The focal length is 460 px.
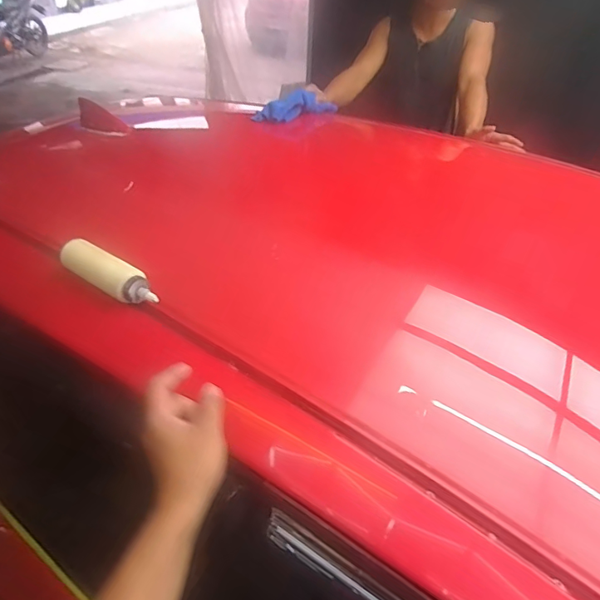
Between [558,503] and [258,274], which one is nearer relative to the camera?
[558,503]

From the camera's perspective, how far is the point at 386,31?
5.338ft

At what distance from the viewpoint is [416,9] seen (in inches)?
71.95

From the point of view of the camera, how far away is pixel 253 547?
930 mm

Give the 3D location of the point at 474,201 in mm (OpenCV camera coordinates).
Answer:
(619, -350, 1650)

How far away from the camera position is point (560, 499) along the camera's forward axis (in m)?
1.116

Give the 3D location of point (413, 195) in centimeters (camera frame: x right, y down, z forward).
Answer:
(41.1, -37.8, 168.2)

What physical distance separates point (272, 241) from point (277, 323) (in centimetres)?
29.3

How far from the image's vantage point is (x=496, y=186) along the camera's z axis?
1.617m

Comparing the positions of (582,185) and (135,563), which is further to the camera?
(582,185)

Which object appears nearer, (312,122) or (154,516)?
(154,516)

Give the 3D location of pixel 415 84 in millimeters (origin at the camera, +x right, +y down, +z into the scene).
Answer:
(405, -758, 1631)

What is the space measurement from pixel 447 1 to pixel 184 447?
192.7 centimetres

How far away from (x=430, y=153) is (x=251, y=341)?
932mm

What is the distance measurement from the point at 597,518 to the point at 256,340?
1077 mm

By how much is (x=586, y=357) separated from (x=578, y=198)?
521mm

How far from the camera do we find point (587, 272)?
4.964 feet

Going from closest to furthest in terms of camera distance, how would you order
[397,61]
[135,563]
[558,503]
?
[135,563] → [558,503] → [397,61]

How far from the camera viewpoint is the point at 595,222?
1.521 meters

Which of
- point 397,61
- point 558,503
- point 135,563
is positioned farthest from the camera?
point 397,61

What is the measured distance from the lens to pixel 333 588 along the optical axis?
0.938 m

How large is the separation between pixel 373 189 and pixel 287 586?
1.272 meters

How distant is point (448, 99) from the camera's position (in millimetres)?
1634
